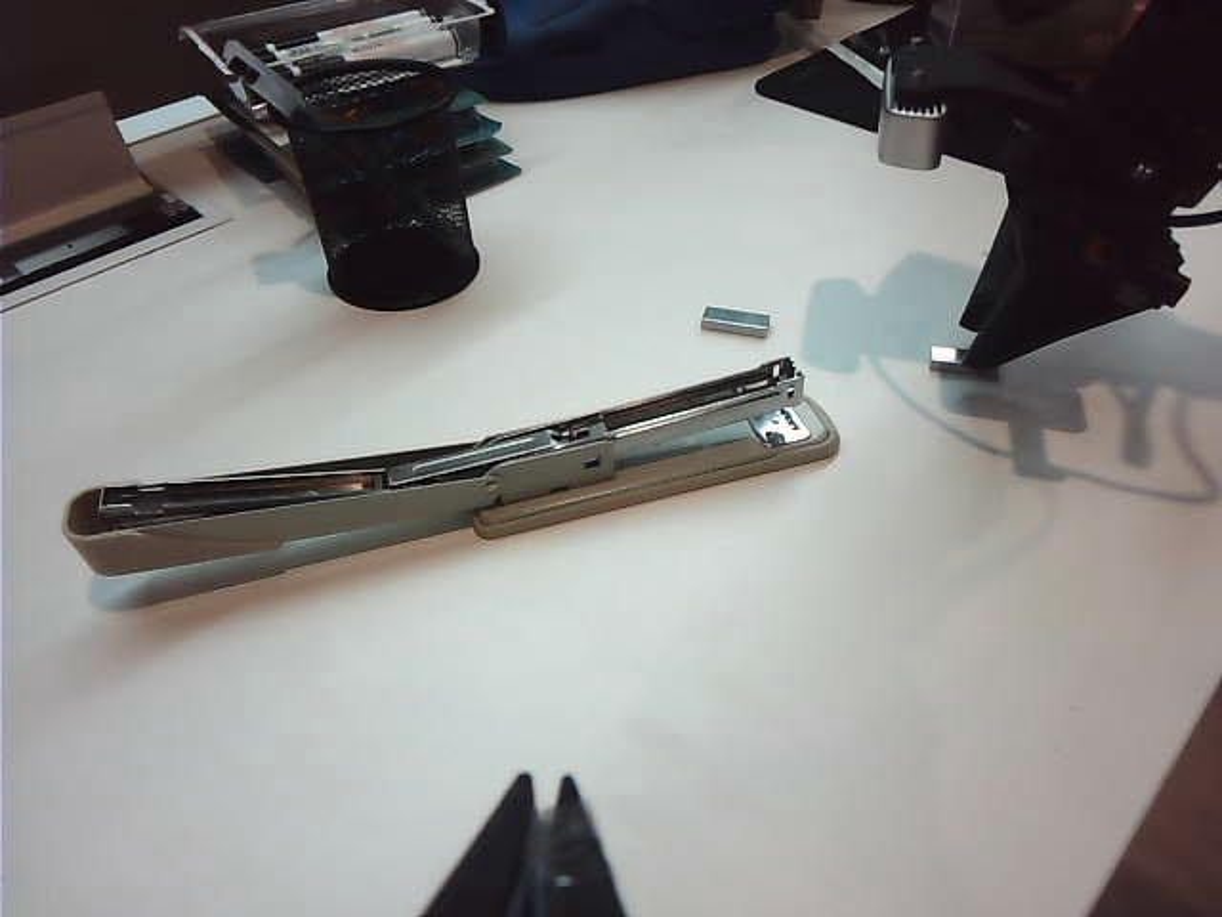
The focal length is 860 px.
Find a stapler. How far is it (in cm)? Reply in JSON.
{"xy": [739, 425], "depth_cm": 37.3}
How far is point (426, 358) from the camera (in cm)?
42.9
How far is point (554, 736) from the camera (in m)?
0.282
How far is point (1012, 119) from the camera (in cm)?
33.8
